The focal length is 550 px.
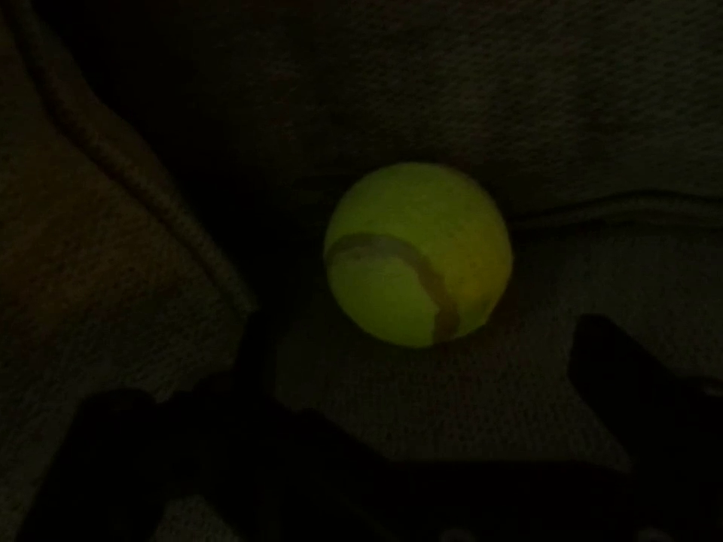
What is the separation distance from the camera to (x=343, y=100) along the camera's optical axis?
18.6 cm

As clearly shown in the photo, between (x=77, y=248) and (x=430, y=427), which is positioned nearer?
(x=77, y=248)

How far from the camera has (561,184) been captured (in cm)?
18.8

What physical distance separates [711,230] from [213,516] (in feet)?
0.613

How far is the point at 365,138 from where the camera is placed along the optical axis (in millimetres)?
194

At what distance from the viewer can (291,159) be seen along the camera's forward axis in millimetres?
207

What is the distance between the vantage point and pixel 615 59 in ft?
0.523

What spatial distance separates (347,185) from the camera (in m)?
0.211

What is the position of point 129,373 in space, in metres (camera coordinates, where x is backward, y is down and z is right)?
(-0.163, 0.031, -0.071)

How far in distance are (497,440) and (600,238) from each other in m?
0.083

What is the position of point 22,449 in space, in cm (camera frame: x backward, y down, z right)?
(-13.6, 4.6, -8.8)

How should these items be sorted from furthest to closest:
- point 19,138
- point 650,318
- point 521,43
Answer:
point 650,318 → point 521,43 → point 19,138

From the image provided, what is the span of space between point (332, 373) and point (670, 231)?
0.126 metres

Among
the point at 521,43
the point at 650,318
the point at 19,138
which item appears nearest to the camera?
the point at 19,138

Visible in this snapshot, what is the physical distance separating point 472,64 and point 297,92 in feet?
0.192

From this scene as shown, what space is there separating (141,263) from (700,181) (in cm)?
17.0

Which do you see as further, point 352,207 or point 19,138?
point 352,207

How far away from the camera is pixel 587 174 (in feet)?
0.599

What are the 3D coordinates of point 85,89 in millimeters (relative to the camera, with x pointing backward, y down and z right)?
(-186, -64, -96)

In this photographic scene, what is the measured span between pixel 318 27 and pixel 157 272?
92 millimetres

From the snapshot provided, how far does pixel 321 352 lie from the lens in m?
0.212

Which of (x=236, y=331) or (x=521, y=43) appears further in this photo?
(x=236, y=331)

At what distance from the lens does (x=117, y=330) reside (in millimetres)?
157
